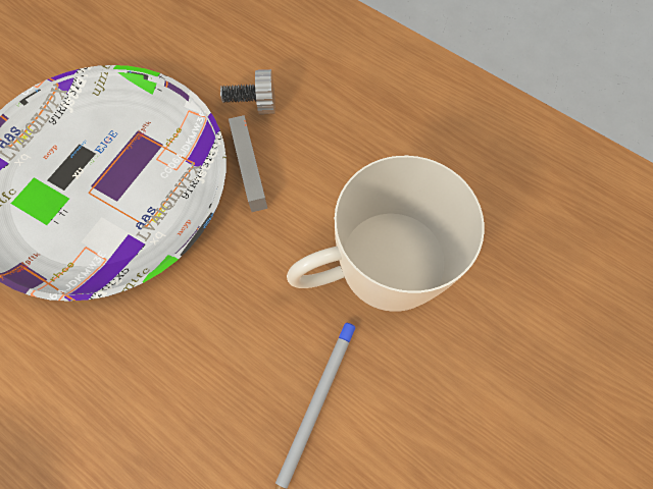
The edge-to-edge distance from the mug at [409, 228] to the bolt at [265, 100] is 12.4 centimetres.
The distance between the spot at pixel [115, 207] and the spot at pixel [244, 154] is 11.9 centimetres.
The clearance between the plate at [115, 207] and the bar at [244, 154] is 0.8 centimetres.
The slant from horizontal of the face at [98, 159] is 0°.
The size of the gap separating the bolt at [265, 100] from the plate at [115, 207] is 1.4 centimetres.
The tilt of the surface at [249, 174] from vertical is 90°.
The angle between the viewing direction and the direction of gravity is 21°.
